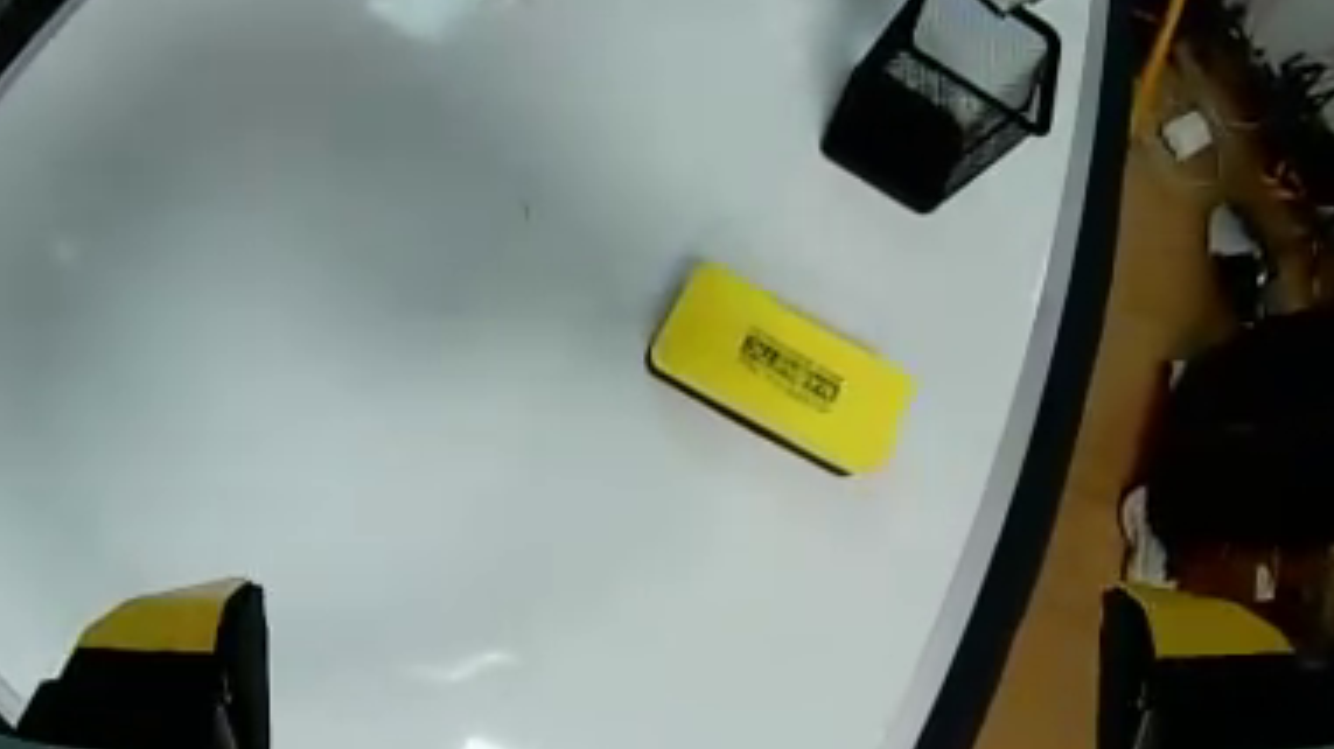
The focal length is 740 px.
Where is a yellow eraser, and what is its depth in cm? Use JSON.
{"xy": [754, 358], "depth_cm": 30.1}
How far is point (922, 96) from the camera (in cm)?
31.5
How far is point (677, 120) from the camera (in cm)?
36.0
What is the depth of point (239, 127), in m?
0.302
